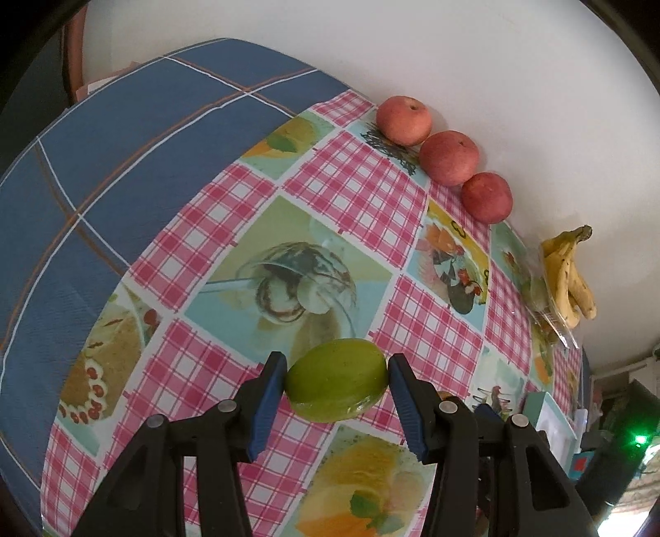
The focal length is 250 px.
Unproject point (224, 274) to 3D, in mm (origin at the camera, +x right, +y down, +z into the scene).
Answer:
(-71, -11, 153)

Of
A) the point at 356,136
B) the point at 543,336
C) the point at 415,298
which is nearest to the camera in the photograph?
the point at 415,298

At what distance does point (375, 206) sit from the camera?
0.220m

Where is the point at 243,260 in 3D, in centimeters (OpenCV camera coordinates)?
(-6.0, -2.0, 16.2)

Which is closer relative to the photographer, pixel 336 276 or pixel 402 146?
pixel 336 276

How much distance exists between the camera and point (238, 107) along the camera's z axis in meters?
0.202

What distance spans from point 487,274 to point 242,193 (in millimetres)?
280

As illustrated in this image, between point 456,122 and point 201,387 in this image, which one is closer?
point 201,387

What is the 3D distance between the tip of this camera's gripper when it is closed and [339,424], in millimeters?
59

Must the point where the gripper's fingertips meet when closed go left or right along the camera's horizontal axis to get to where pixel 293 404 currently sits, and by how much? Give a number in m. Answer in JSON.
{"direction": "left", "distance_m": 0.019}

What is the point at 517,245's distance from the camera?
35.4 cm

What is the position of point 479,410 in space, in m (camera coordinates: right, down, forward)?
(0.148, 0.122, 0.206)

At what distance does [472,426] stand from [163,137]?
0.936ft

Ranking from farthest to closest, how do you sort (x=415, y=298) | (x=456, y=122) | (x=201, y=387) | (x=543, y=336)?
(x=543, y=336), (x=456, y=122), (x=415, y=298), (x=201, y=387)

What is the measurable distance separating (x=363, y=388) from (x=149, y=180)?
0.681 feet

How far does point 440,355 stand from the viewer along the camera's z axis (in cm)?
20.5

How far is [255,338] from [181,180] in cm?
13.4

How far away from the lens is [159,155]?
0.154m

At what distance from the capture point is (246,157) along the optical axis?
0.186 meters

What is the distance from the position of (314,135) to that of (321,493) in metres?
0.307

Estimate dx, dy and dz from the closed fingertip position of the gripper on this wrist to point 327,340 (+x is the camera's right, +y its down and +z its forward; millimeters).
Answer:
(-4, -1, 39)

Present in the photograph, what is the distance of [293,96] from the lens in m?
0.239

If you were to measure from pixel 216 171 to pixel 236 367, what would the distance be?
0.489 ft

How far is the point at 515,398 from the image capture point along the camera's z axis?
0.237 m

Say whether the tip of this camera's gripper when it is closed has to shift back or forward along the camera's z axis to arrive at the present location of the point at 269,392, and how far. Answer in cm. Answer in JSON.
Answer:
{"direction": "back", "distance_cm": 4.0}

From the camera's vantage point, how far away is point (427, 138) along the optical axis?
0.264m
